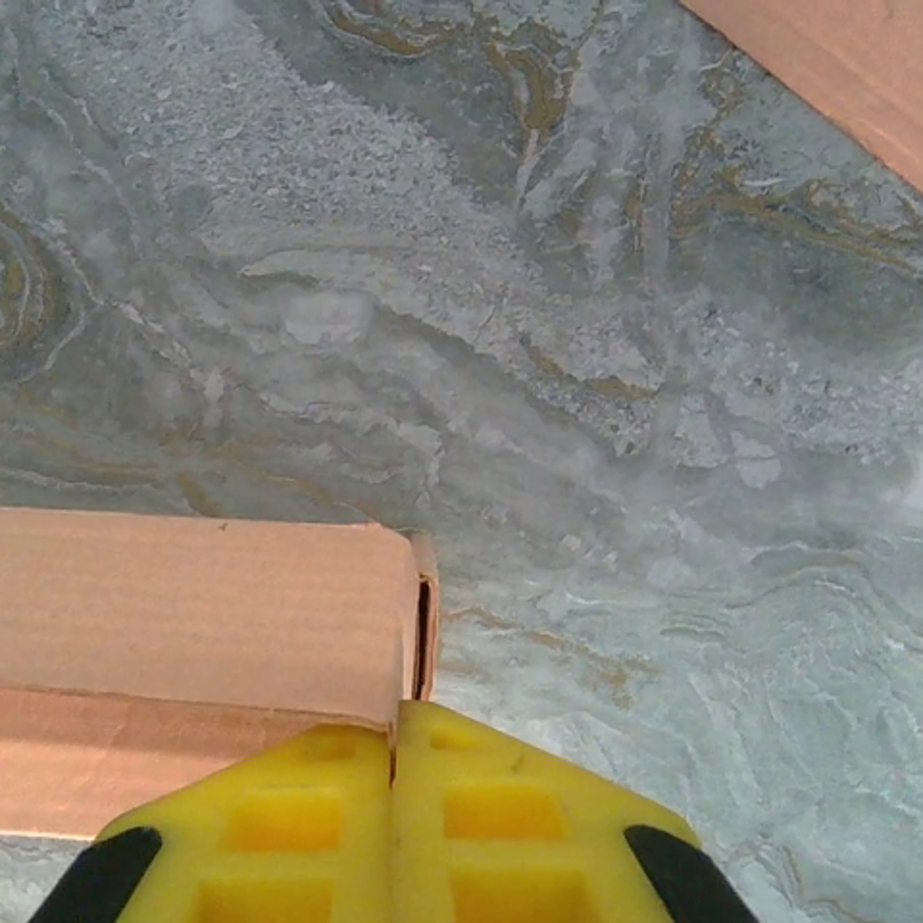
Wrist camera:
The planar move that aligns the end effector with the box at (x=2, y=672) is 5.1cm left and 0.6cm up.
